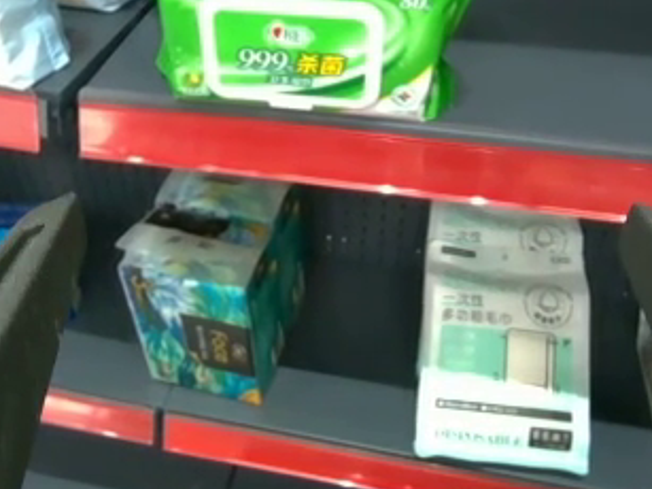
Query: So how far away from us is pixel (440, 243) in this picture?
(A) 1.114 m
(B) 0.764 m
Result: B
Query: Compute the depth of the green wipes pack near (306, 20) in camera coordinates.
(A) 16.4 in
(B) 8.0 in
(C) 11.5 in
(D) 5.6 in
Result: A
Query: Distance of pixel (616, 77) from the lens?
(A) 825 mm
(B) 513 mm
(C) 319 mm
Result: B
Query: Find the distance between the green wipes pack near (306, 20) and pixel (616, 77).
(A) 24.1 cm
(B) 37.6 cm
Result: A
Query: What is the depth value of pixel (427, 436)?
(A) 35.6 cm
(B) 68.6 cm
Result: B
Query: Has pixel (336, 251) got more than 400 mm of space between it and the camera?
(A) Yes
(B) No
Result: A
